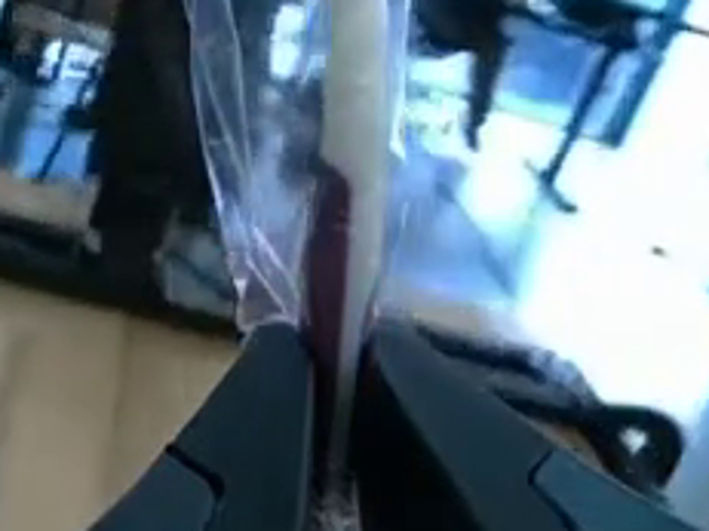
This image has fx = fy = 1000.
<question>Is the point at (692, 112) more than 200 centimetres from where the picture was taken? Reply YES or NO.</question>
<answer>YES</answer>
<question>depth of the point at (412, 308)
Use centimetres. Tell me briefly.</question>
<answer>Around 81.4 centimetres.</answer>
<question>Range to the point at (38, 179)? Use centimetres. Tell me briefly.</question>
<answer>I'd estimate 75.4 centimetres.</answer>
<question>How much is the distance from the point at (412, 308) to the point at (38, 179)? Use centimetres. Tell me briefly.</question>
<answer>~31.3 centimetres</answer>
